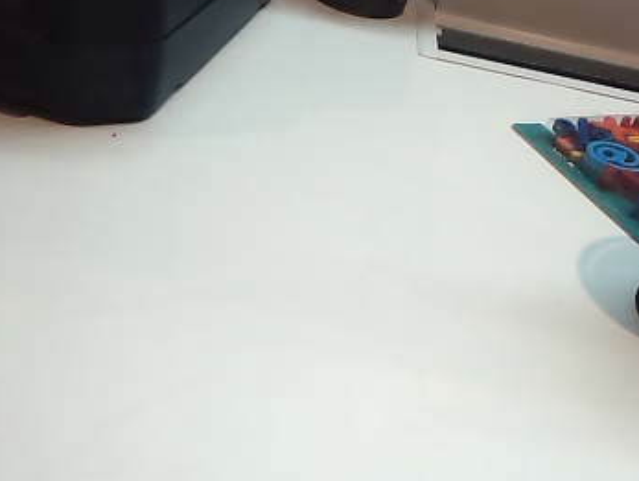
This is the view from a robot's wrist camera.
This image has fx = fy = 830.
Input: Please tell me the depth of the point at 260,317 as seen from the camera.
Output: 32.3cm.
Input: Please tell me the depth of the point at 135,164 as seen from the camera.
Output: 39.7cm.
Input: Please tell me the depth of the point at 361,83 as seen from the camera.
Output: 52.3cm.
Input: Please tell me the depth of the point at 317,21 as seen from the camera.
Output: 59.8cm.
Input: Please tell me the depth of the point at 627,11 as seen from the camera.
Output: 65.3cm.
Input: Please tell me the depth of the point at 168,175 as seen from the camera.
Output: 39.5cm.
